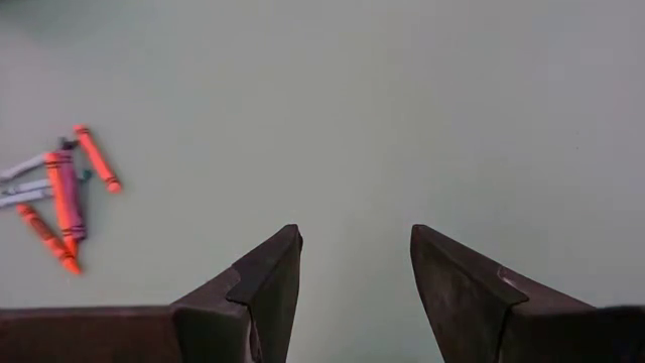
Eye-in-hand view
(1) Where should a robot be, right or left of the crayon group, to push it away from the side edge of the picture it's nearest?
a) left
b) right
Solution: a
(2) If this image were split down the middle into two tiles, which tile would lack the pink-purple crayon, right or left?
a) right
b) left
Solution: a
